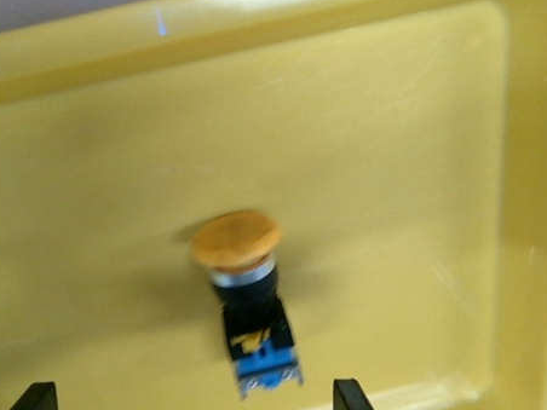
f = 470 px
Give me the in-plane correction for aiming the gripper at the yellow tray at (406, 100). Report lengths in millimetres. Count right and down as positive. [87, -105]
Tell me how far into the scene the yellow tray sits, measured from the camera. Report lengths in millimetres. 197
